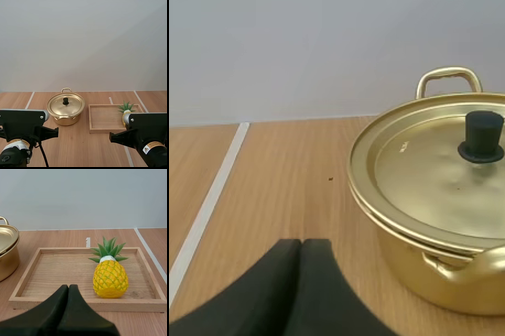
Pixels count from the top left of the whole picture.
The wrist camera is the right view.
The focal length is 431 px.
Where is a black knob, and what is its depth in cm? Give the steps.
Pixel: (482, 136)
Endpoints: (480, 162), (481, 110)
Span in the image = √((481 − 480)² + (162 − 110)²) = 52 px
True span ≈ 3.2 cm
Distance from the camera = focal length × true span ÷ span in the image = 431 × 3.2 ÷ 52 = 26.5 cm
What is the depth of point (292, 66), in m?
0.453
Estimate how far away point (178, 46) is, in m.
0.443
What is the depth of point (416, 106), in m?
0.330
